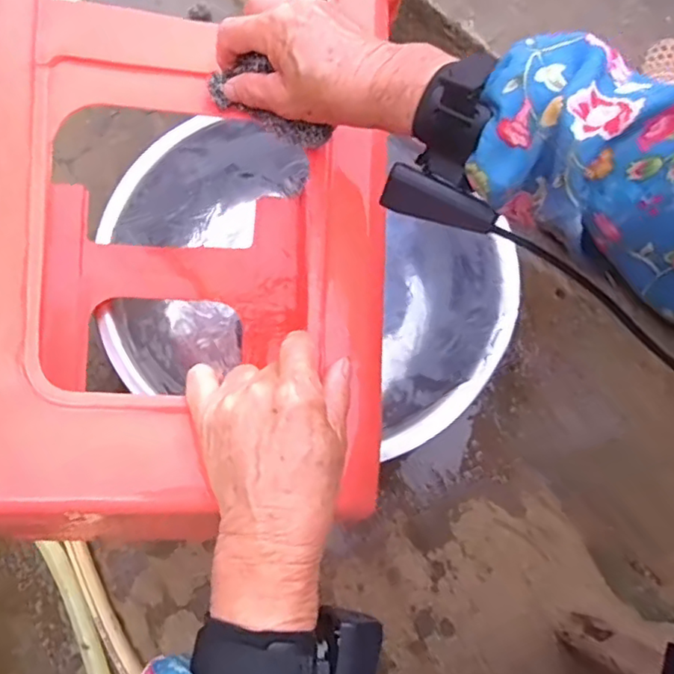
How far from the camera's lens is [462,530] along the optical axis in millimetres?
783

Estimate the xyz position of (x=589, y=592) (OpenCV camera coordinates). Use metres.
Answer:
(0.291, 0.305, 0.772)

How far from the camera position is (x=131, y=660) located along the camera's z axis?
0.658 meters

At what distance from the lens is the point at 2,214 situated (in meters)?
0.340

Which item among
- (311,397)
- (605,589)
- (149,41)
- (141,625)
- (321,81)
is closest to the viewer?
(311,397)

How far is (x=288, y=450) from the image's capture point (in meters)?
0.308

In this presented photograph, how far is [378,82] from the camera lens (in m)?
0.344

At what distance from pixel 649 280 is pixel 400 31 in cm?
70.8

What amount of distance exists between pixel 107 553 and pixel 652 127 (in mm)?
704

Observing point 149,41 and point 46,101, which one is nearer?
point 46,101

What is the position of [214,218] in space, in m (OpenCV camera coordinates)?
(-0.159, -0.151, 0.722)

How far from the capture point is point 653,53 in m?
0.746

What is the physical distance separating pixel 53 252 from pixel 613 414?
767 millimetres

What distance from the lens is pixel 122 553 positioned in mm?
711

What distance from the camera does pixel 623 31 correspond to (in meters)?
0.817

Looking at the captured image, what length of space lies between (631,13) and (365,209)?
0.624 metres

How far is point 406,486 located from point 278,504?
50.8 cm

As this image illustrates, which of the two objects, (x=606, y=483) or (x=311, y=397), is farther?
(x=606, y=483)

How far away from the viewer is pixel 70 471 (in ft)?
1.038

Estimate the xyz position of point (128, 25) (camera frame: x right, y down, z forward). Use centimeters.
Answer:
(-15.5, -23.1, 40.6)

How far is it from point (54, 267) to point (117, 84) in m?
0.335

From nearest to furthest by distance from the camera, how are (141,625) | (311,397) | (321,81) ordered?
(311,397) → (321,81) → (141,625)

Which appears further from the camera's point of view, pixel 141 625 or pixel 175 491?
pixel 141 625
